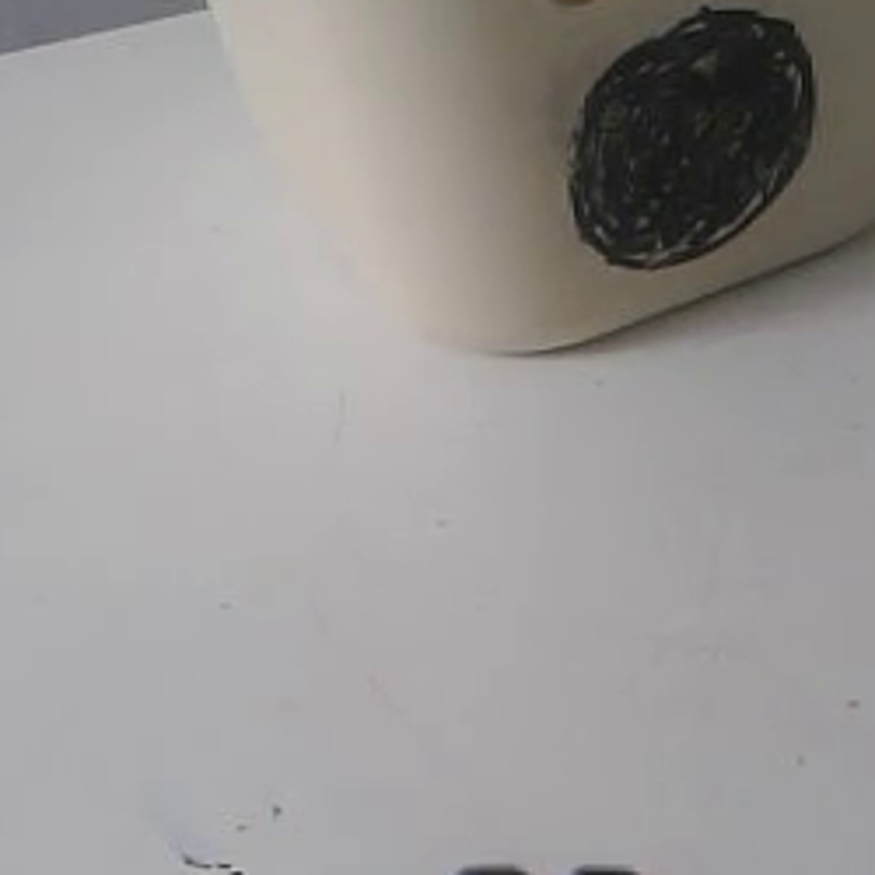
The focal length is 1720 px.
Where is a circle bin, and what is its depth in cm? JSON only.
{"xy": [554, 131], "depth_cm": 41.5}
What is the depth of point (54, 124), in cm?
64.8
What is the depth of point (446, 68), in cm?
39.8
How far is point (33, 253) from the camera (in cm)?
56.8
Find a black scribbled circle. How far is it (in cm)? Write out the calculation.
Location: (694, 131)
Endpoints: (586, 239), (796, 29)
Apparent span = √((796 − 586)² + (239 − 29)²) = 297 px
Actual span ≈ 7.2 cm
Depth = focal length × actual span / apparent span = 1720 × 7.2 / 297 = 41.7 cm
